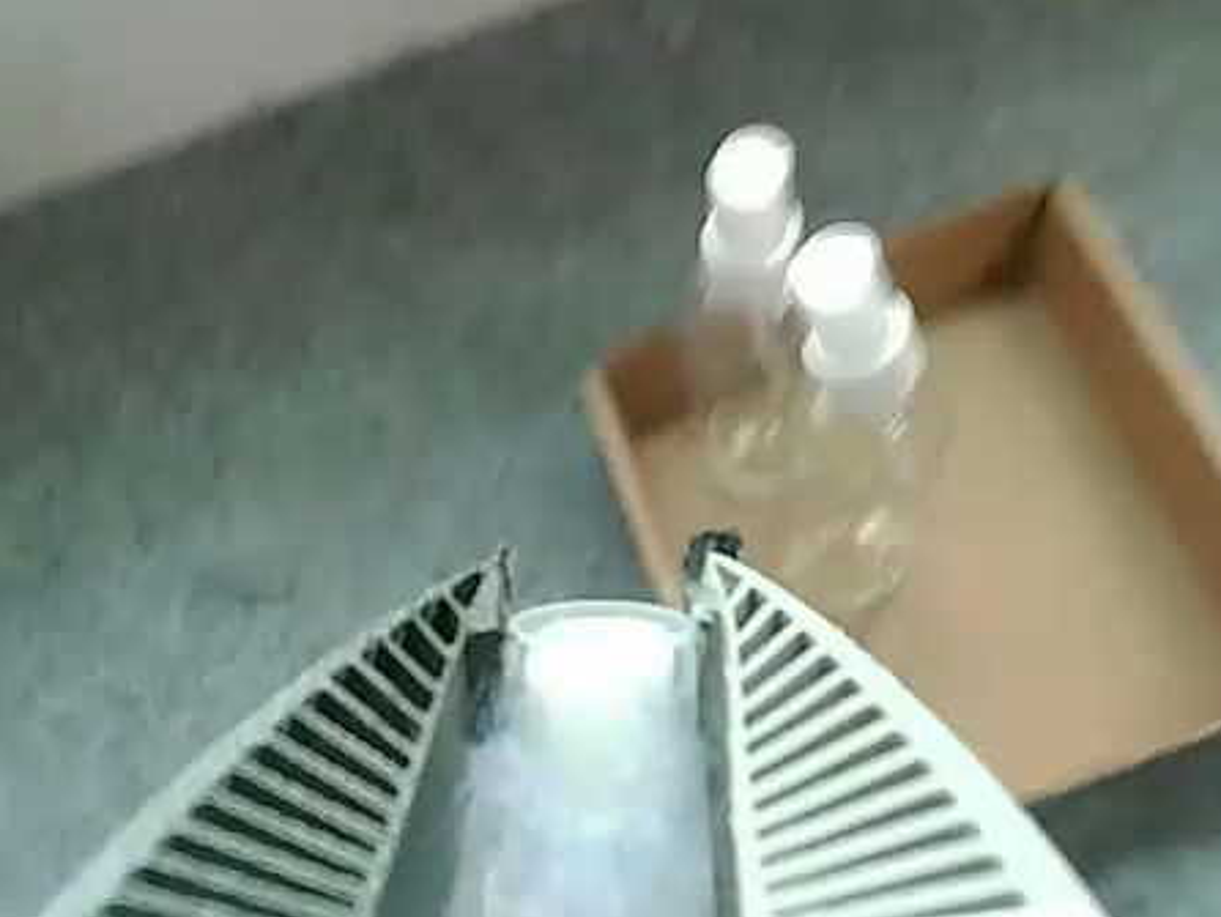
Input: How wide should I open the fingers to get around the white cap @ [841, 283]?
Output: Close to 0.8 in.
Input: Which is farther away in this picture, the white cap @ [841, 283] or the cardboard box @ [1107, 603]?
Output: My answer is the cardboard box.
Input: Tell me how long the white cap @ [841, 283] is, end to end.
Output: Looks like 1.1 in.
